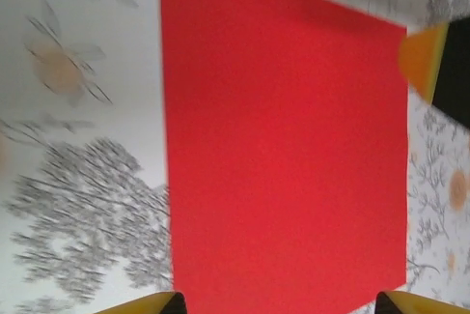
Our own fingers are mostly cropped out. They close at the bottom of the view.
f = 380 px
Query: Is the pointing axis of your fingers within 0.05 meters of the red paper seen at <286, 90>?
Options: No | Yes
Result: Yes
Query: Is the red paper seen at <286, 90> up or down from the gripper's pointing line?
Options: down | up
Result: up
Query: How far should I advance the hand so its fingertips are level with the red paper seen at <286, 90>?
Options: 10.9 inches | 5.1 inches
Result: 5.1 inches
